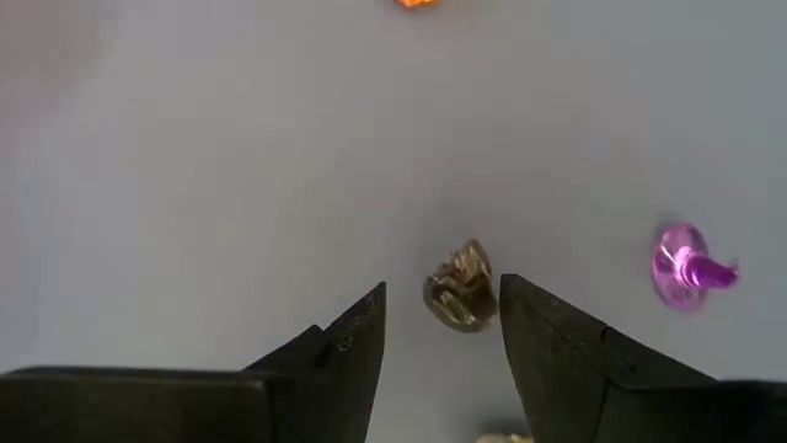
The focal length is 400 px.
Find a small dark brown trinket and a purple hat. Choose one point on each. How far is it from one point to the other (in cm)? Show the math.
Small dark brown trinket: at (461, 286), depth: about 11.2 cm
Purple hat: at (689, 263), depth: about 10.8 cm
Difference in the image plane: about 6.3 cm
Depth difference = 11.2 - 10.8 = 0.4 cm
Distance = sqrt(difference in the image plane^2 + depth difference^2) = sqrt(6.3^2 + 0.4^2) = 6.3 cm
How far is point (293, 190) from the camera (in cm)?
12.6
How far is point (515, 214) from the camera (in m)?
0.12
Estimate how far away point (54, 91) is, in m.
0.14
